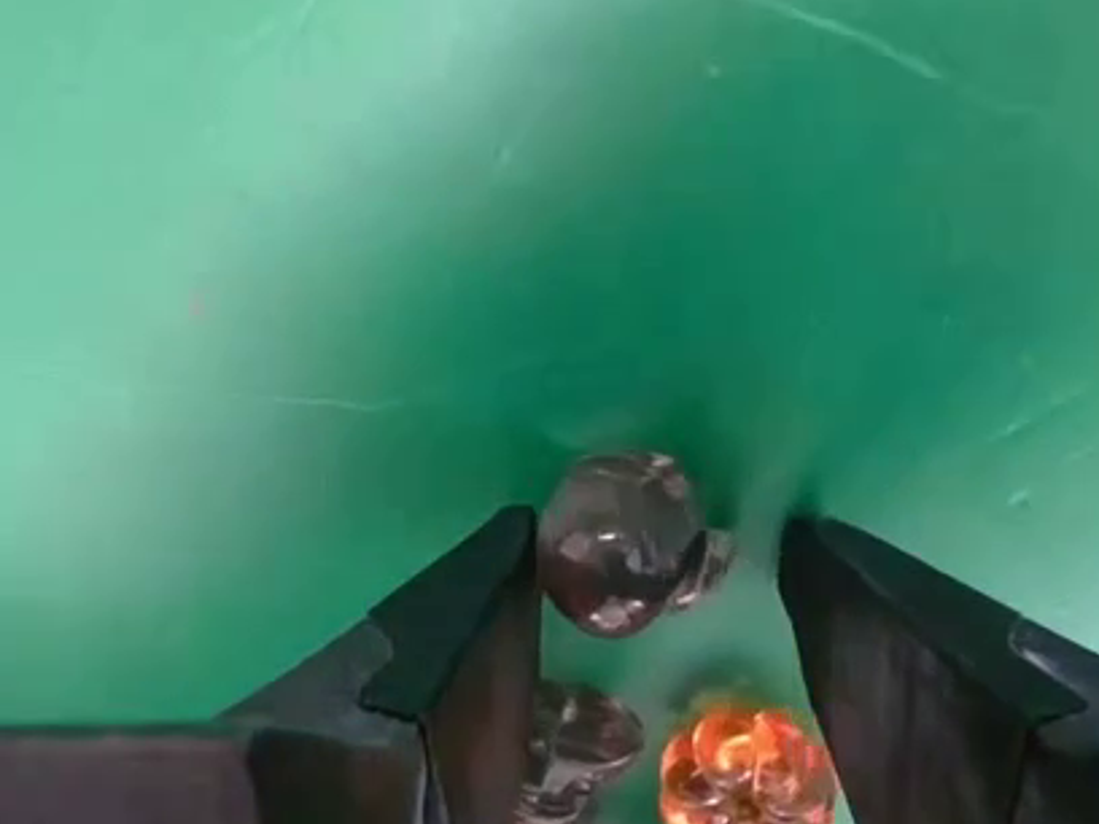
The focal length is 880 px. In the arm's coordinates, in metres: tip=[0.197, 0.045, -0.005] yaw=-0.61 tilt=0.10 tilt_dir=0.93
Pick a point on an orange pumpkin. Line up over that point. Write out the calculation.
Orange pumpkin: pixel (744, 779)
Going straight down, the gripper lands at: (665, 551)
Gap right in the image ≈ 0.010 m
Gap up in the image ≈ -0.030 m
Image right, in the arm's axes = (cos(yaw), sin(yaw)) = (cos(-0.61), sin(-0.61)) = (0.820, -0.573)
Image up, in the arm's axes = (-sin(yaw), cos(yaw)) = (0.573, 0.820)
Move = gap right · image right + gap up · image up = 0.010 · (0.820, -0.573) + (-0.030) · (0.573, 0.820) = (-0.009, -0.030) m
New position = tip + move = (0.197, 0.045) + (-0.009, -0.030) = (0.188, 0.015) m
Length of the move = √((-0.009)² + (-0.030)²) = 0.031 m
Lined up before the move (within 0.02 m)? 0.031 ≥ 0.02, so no
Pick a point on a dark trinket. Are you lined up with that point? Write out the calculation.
Dark trinket: pixel (623, 545)
Going straight down, the gripper lands at: (665, 551)
Gap right in the image ≈ -0.007 m
Gap up in the image ≈ 0.008 m
Image right, in the arm's axes = (cos(yaw), sin(yaw)) = (cos(-0.61), sin(-0.61)) = (0.820, -0.573)
Image up, in the arm's axes = (-sin(yaw), cos(yaw)) = (0.573, 0.820)
Move = gap right · image right + gap up · image up = -0.007 · (0.820, -0.573) + 0.008 · (0.573, 0.820) = (-0.001, 0.011) m
New position = tip + move = (0.197, 0.045) + (-0.001, 0.011) = (0.196, 0.056) m
Length of the move = √((-0.001)² + 0.011²) = 0.011 m
Lined up (within 0.02 m)? 0.011 < 0.02, so yes
